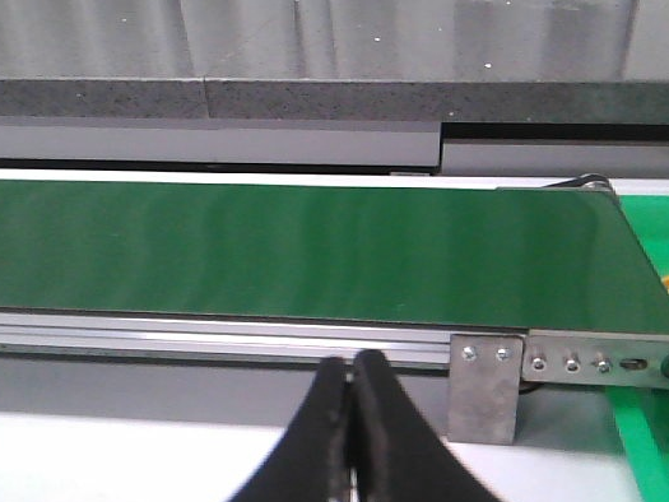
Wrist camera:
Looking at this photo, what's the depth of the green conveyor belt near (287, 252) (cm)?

36 centimeters

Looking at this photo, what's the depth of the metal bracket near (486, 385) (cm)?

30 centimeters

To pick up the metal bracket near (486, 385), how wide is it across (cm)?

3 centimeters

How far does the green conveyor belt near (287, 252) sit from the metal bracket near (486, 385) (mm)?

132 millimeters

